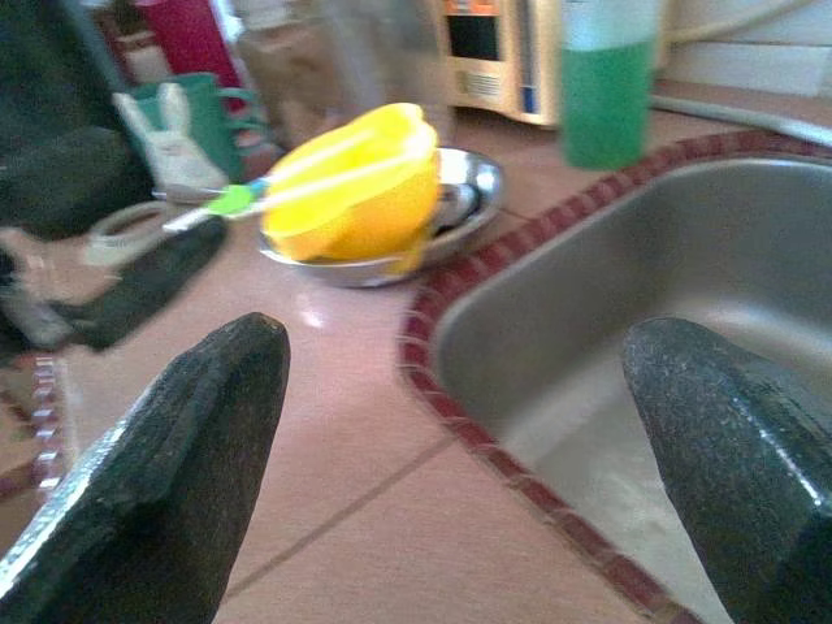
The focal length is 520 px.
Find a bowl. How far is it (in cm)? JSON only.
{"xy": [365, 189], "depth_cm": 29.1}
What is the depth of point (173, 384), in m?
0.069
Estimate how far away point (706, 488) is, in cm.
7.5
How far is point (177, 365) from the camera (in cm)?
7.4
